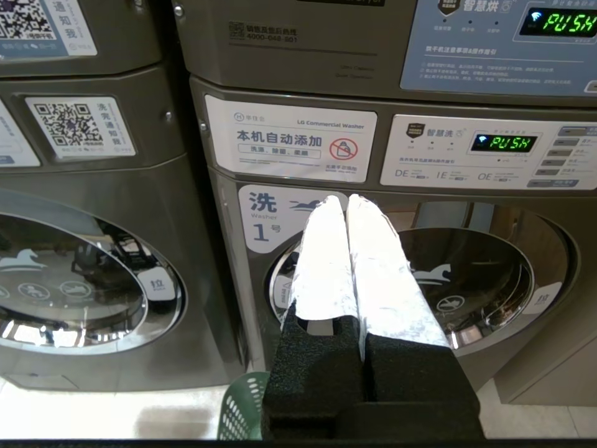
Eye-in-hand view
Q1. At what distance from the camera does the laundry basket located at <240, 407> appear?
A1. about 0.998 m

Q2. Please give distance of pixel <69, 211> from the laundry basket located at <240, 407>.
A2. about 0.635 m

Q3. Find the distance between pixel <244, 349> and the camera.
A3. about 1.126 m

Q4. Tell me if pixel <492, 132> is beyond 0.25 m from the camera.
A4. yes

